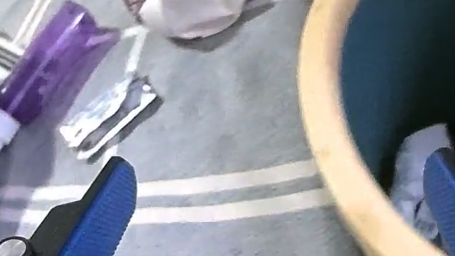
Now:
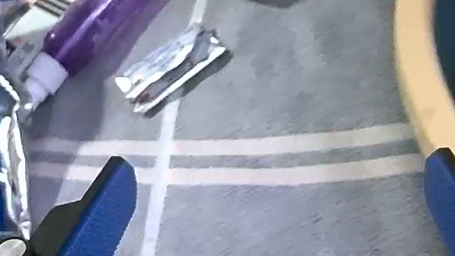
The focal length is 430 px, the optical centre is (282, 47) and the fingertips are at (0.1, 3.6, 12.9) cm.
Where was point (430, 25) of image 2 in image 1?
[335, 62]
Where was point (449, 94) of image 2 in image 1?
[347, 131]
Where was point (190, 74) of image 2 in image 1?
[125, 121]
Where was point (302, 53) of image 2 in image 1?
[225, 96]
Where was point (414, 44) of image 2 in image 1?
[314, 85]
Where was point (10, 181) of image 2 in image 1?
out of view
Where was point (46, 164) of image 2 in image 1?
[6, 209]
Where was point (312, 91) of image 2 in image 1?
[233, 132]
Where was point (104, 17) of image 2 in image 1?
[48, 69]
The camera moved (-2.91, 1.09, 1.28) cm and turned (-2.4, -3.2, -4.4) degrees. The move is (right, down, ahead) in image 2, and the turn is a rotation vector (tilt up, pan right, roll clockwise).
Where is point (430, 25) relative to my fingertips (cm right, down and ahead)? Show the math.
Same point in image 1: (335, 62)
Lens distortion: too large to triangulate
Depth ≈ 16.8 cm
Right of the camera ≈ 6.0 cm
Down from the camera ≈ -0.9 cm
Offset = (right, down, depth) - fingertips = (6.0, -0.9, 16.8) - (0.1, 3.6, 12.9) = (5.9, -4.5, 3.9) cm
Between the fingers? no
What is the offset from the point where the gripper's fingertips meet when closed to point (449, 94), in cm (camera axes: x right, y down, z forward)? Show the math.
Same point in image 1: (347, 131)
Lens distortion: too large to triangulate
Depth ≈ 14.4 cm
Right of the camera ≈ 5.9 cm
Down from the camera ≈ 1.7 cm
Offset = (right, down, depth) - fingertips = (5.9, 1.7, 14.4) - (0.1, 3.6, 12.9) = (5.8, -1.9, 1.5) cm
Between the fingers? no
